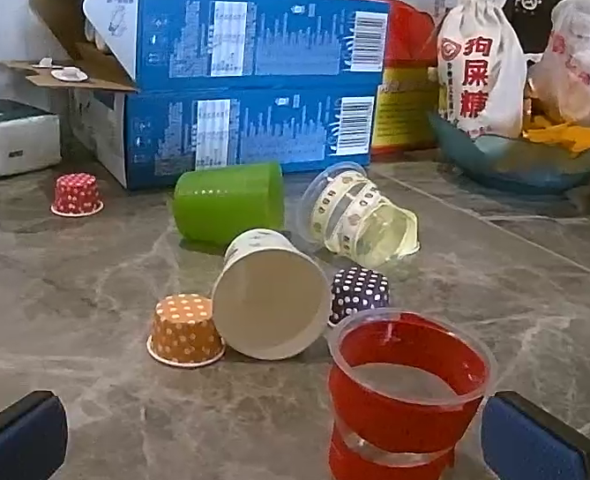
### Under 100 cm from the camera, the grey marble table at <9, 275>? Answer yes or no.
yes

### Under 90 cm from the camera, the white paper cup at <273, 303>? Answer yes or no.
yes

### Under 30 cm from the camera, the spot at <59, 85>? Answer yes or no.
no

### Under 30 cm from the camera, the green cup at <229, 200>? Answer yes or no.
no

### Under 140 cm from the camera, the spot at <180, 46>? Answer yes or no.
yes

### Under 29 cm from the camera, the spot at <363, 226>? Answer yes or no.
no

